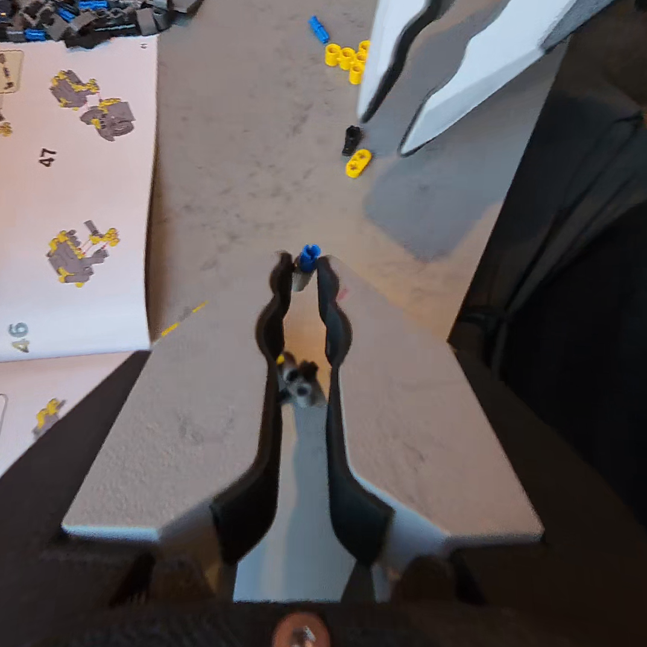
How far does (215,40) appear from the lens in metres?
0.260

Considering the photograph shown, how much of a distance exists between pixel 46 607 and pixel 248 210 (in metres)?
0.192

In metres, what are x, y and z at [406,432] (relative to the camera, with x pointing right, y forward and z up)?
(0.013, 0.080, -0.017)

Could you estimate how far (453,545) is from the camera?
6.5 cm

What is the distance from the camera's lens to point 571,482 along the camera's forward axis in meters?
0.073

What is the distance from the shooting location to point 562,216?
1.081 ft

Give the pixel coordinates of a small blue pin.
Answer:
(308, 258)

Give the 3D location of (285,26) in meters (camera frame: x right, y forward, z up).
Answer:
(-0.022, 0.265, 0.168)

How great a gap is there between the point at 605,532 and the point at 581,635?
0.015 metres

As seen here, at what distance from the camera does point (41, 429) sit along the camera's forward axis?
0.582 ft

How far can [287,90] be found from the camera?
9.88 inches

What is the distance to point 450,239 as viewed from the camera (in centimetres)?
22.7

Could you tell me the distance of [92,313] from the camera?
0.640 feet
